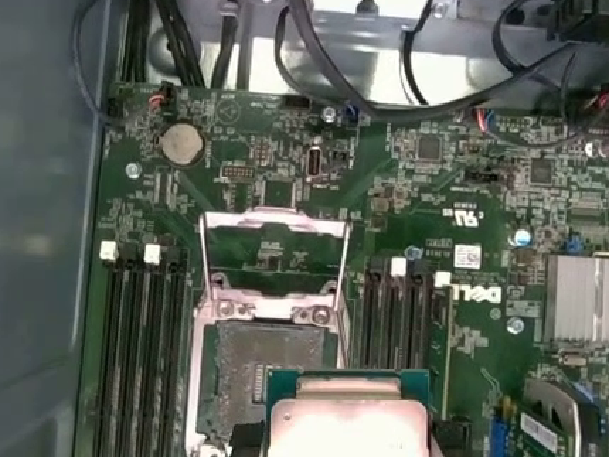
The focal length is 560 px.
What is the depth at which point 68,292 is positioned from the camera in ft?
0.85

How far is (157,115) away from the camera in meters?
0.28

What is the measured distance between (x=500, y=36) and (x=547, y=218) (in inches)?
4.02

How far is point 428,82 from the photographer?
297 millimetres

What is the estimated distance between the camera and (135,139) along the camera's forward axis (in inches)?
10.99

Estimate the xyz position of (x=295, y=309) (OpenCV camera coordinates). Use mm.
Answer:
(-4, 39, 272)

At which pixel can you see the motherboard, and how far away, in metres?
[502,197], 0.281 metres

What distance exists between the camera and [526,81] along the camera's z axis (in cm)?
29.2

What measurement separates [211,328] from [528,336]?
157 millimetres

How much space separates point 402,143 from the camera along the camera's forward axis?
0.28 metres

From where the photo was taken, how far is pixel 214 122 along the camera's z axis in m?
0.28

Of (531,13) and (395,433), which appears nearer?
(395,433)

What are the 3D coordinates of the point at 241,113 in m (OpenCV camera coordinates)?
(-0.031, -0.057, 0.281)

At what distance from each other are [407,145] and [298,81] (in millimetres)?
67

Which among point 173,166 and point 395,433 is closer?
point 395,433

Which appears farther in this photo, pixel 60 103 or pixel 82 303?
pixel 82 303

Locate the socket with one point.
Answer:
(268, 367)

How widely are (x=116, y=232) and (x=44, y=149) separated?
0.07 meters

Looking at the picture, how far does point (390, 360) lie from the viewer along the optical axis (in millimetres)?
273
